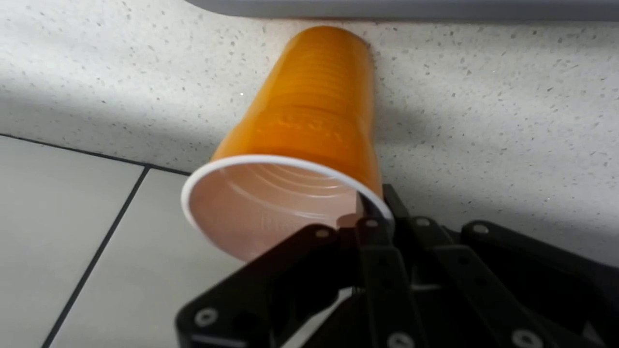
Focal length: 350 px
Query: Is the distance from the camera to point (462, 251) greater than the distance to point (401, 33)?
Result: no
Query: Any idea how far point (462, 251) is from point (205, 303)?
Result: Somewhere around 7.1 cm.
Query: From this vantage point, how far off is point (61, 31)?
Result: Close to 23.1 cm.
